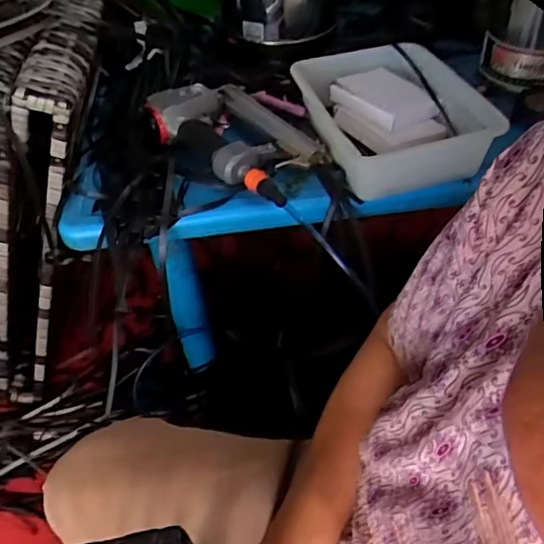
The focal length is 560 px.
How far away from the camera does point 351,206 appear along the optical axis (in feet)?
2.344

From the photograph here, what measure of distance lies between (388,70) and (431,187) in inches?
8.58

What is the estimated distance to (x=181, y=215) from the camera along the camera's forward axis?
69.5 cm

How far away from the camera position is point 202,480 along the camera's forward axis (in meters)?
0.523

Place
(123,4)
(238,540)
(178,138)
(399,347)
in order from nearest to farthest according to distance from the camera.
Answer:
(399,347), (238,540), (178,138), (123,4)

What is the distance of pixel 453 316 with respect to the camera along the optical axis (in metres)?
0.318

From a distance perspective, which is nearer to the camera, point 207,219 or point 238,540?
point 238,540

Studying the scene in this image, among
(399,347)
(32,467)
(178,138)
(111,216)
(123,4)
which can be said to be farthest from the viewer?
(32,467)

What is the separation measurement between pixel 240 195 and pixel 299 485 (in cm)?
40.5

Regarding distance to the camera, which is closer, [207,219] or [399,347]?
[399,347]

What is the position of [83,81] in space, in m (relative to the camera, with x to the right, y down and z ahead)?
(-0.235, -0.238, 0.696)

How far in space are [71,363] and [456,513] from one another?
104.7cm

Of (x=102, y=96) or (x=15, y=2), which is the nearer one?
(x=15, y=2)

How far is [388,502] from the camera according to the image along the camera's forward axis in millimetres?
322

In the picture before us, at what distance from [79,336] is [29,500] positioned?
0.362 metres

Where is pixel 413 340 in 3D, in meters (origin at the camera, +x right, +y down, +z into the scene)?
(0.102, 0.049, 0.402)

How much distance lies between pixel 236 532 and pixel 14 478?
65.5cm

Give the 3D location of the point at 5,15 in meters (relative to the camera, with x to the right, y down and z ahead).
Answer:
(-0.347, -0.334, 0.726)

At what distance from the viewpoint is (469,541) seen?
9.99 inches

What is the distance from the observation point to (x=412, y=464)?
302mm

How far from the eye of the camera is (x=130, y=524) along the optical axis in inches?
19.66

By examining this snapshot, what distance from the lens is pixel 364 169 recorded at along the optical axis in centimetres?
65.4

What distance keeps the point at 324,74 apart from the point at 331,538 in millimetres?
629
